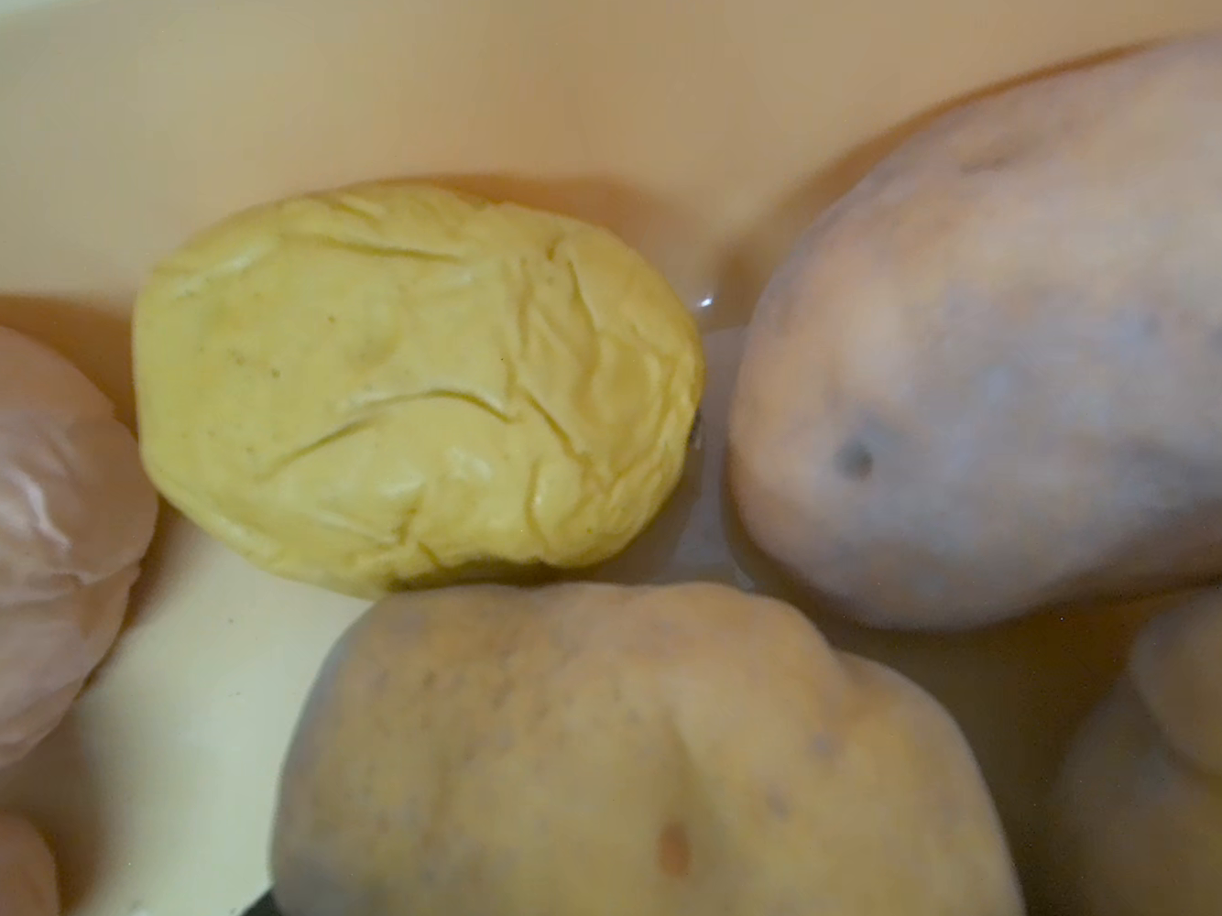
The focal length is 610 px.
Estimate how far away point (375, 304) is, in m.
0.07
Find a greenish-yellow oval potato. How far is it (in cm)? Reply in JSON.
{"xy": [419, 364], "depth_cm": 7.6}
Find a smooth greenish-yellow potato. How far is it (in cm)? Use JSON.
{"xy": [644, 852], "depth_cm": 6.0}
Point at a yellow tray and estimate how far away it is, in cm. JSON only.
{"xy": [27, 131], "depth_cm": 7.7}
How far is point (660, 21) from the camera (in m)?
0.07
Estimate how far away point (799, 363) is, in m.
0.08
